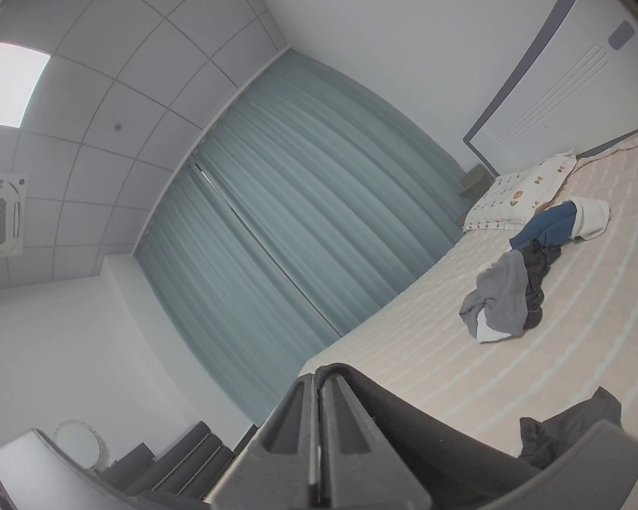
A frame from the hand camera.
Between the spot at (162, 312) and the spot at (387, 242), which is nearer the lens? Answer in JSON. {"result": "spot at (387, 242)"}
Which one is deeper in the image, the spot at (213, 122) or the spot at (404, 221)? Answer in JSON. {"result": "spot at (213, 122)"}
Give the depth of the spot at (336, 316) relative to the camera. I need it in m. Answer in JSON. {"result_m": 1.67}
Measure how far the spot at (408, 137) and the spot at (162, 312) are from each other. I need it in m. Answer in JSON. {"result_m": 3.25}
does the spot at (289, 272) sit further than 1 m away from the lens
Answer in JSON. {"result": true}
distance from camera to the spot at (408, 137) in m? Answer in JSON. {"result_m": 1.51}
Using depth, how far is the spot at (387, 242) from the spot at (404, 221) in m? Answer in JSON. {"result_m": 0.22}
